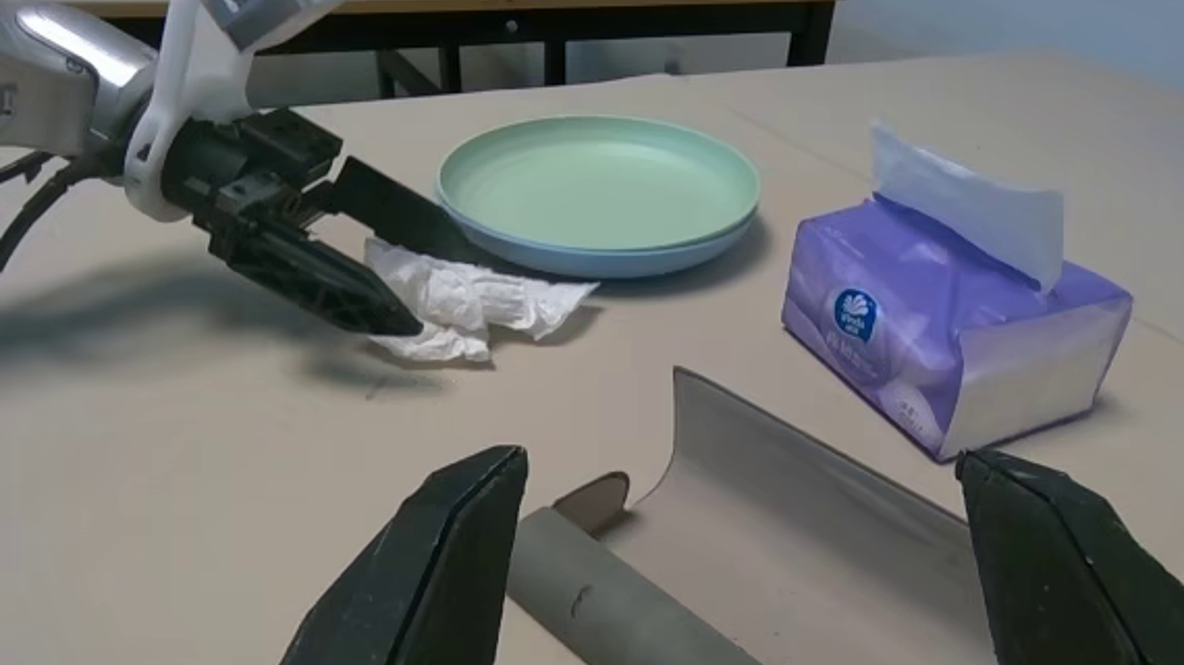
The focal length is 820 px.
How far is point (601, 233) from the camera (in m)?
0.465
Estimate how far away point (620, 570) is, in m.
0.238
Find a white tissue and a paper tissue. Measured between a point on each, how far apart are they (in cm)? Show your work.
White tissue: pixel (460, 300), depth ≈ 36.0 cm
Paper tissue: pixel (935, 291), depth ≈ 33.7 cm
Offset across the image ≈ 20.2 cm
Depth offset = 36.0 − 33.7 = 2.3 cm
Total distance = √(offset across the image² + depth offset²) = √(20.2² + 2.3²) = 20.3 cm
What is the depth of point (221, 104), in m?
0.324
